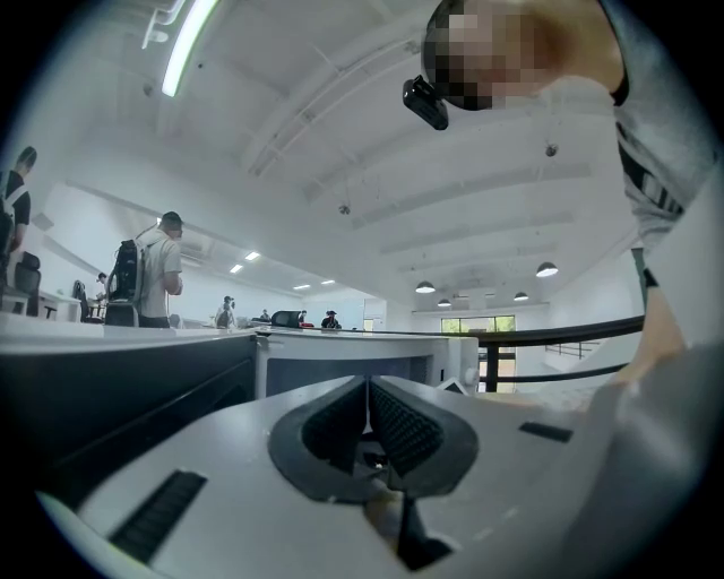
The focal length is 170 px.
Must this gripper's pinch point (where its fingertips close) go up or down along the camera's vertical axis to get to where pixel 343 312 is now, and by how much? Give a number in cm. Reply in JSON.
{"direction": "down", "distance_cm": 77.6}

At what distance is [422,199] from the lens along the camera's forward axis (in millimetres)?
3142

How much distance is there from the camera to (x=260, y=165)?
84.62 inches

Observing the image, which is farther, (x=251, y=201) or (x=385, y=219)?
(x=385, y=219)

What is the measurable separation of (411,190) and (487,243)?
2.706m

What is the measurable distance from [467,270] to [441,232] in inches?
79.45

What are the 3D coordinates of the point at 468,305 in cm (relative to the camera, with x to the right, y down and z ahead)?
(396.0, 65.3, 578.9)

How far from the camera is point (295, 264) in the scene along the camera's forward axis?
3.113 metres

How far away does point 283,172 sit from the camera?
2487mm

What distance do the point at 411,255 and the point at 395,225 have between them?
1307 mm

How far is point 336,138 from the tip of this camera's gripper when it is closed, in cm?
294.0

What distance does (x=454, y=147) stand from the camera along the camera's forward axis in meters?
1.976

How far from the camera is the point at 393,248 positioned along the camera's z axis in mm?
4818

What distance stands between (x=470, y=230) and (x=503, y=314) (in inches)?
156.91

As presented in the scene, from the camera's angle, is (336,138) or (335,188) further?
(335,188)

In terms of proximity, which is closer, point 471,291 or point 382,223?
point 382,223

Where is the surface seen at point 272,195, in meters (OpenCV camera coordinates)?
(-1.647, -1.693, 2.640)

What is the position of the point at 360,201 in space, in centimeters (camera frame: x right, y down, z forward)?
(-6.4, -183.7, 337.3)

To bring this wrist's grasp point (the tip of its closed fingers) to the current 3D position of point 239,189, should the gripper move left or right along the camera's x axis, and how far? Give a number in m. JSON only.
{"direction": "left", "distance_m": 2.015}

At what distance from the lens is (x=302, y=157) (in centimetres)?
225.2

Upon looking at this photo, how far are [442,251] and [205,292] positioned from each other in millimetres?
7358

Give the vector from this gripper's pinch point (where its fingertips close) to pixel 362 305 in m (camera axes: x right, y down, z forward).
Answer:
(-0.033, 0.538, 5.636)

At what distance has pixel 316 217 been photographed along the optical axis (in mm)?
3443

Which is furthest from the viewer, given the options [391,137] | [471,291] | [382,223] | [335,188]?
[471,291]

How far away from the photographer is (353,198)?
327.4cm

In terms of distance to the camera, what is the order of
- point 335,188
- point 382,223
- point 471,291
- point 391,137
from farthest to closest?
1. point 471,291
2. point 382,223
3. point 335,188
4. point 391,137

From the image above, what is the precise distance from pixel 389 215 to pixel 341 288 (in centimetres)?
317.1
